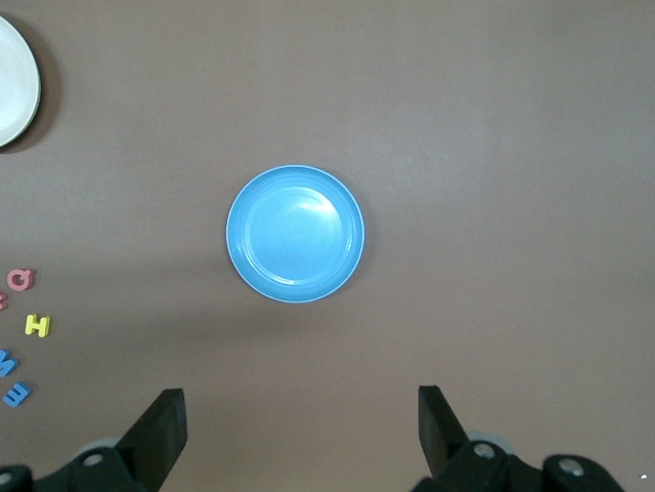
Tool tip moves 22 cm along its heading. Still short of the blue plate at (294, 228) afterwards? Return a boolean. True
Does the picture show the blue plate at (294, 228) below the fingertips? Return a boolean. False.
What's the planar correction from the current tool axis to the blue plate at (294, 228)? The in-plane displacement from the gripper axis to the blue plate at (294, 228) amounts to 3.7 cm to the left and 4.0 cm up.
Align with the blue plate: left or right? To line up with the blue plate, the gripper must shift left.
